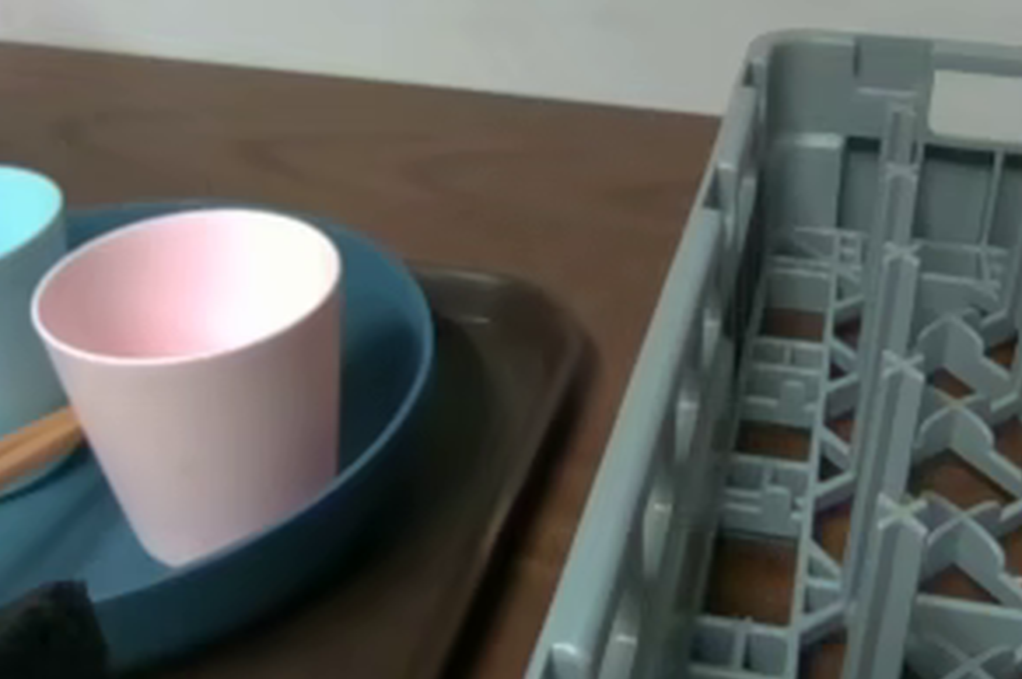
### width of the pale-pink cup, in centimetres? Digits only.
6.9

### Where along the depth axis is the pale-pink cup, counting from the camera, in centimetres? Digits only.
32.4

